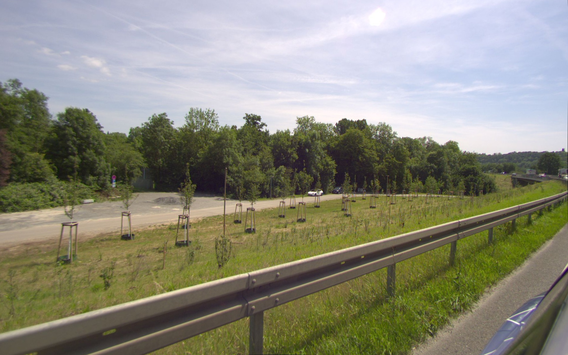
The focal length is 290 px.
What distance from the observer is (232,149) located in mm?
56593

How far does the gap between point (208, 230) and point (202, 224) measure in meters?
1.79

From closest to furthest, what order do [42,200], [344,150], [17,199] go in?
[17,199] → [42,200] → [344,150]

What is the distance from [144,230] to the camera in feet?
79.4

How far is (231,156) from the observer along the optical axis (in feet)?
190

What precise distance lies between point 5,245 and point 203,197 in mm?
33979

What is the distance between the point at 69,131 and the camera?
1583 inches

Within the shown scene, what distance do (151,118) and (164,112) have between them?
2742 mm

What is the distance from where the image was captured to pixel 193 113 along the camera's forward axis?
64.5m

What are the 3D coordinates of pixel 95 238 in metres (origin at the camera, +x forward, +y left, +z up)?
(20.69, 12.98, -4.39)

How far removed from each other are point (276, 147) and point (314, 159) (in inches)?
336

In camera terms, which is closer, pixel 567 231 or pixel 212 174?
pixel 567 231

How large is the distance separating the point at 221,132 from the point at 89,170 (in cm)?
2193

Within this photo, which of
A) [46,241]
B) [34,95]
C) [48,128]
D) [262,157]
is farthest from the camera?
[262,157]

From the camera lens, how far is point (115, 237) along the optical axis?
2148 centimetres

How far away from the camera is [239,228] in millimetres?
23316

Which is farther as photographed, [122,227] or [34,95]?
[34,95]

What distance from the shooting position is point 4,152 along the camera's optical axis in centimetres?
3158

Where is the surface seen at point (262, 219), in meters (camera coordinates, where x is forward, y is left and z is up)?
(32.45, 1.96, -4.77)

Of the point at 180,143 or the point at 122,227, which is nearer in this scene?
the point at 122,227

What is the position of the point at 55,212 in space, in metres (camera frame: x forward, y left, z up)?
(31.18, 23.88, -3.96)

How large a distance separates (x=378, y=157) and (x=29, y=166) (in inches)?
2811

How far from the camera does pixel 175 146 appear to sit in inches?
2390
